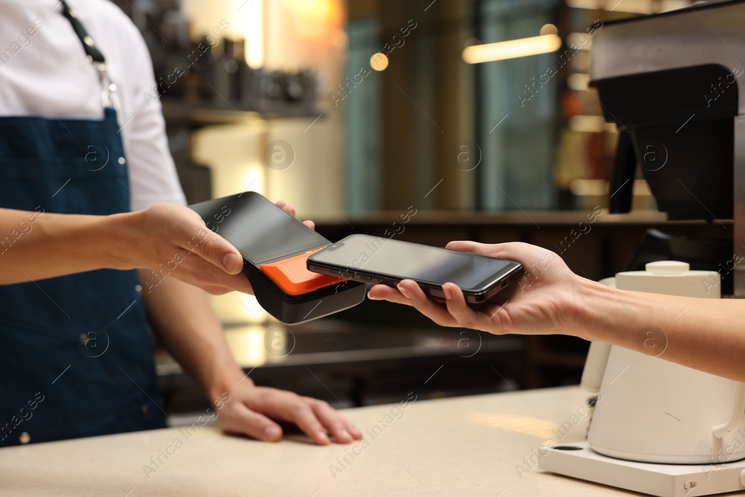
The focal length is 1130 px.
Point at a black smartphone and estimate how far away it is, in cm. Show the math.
Position in the image: (415, 266)
Edge pixels: (311, 255), (519, 276)
Size in pixels = sqrt((519 - 311)**2 + (276 - 255)**2) = 209 px
Real size ~ 14.5 cm
Distance from the camera = focal length * real size / size in pixels = 1130 * 14.5 / 209 = 78.4 cm
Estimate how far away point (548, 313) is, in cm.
75.0
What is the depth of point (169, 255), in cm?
81.0
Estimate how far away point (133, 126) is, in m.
1.070
